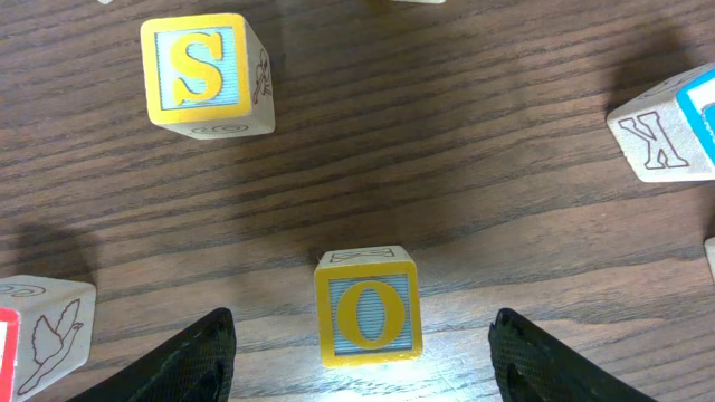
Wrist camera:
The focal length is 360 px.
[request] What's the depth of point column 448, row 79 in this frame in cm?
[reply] 13 centimeters
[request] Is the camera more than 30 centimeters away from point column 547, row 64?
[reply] Nope
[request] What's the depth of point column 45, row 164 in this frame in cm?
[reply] 13 centimeters
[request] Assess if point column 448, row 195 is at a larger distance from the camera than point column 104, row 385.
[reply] Yep
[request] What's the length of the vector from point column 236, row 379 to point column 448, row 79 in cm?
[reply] 14 centimeters
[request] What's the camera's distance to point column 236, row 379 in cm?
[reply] 13 centimeters
